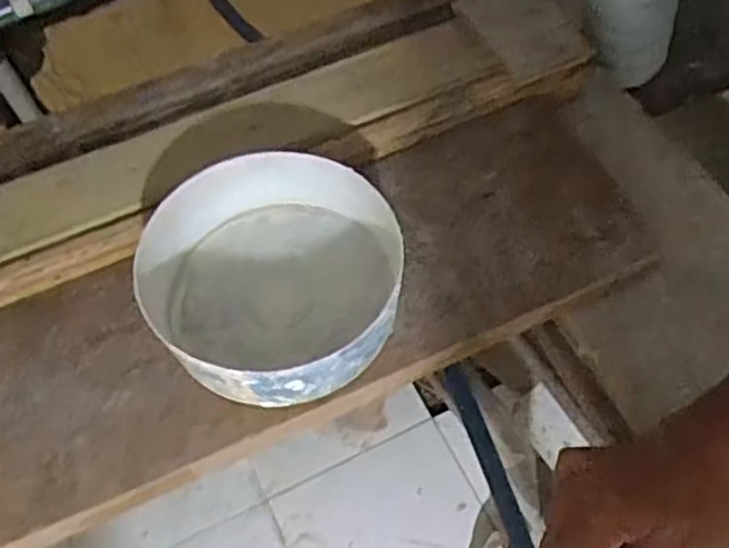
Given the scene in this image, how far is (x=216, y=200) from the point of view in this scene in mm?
568

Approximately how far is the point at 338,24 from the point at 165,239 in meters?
0.25

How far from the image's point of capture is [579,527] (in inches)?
16.85

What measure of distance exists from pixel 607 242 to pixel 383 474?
118.9 cm

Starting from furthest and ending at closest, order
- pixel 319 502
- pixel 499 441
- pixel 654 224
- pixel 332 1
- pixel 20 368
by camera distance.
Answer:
pixel 319 502 → pixel 499 441 → pixel 332 1 → pixel 654 224 → pixel 20 368

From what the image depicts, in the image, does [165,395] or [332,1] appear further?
[332,1]

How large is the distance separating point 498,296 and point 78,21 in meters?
0.72

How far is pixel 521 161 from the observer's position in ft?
1.99

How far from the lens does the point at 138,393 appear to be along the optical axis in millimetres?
520

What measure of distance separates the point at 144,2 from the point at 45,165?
43.1 centimetres

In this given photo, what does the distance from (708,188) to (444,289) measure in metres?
0.25

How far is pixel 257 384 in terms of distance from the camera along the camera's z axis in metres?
0.48

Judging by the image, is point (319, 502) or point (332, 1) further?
point (319, 502)

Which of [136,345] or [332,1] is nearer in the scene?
[136,345]

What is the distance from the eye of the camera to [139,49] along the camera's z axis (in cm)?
102.6

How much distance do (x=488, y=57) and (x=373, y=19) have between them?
0.11 m

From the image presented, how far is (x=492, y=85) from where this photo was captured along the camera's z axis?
2.078 feet

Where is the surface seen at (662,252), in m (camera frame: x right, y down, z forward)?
(0.231, -0.017, 0.588)

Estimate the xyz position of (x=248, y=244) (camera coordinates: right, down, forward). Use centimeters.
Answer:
(-8.9, -2.3, 58.5)

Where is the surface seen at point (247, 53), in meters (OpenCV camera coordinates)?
(-0.100, -0.188, 0.647)

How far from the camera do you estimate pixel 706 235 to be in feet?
1.98

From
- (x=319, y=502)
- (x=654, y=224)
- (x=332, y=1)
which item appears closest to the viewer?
(x=654, y=224)

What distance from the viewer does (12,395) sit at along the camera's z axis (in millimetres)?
532
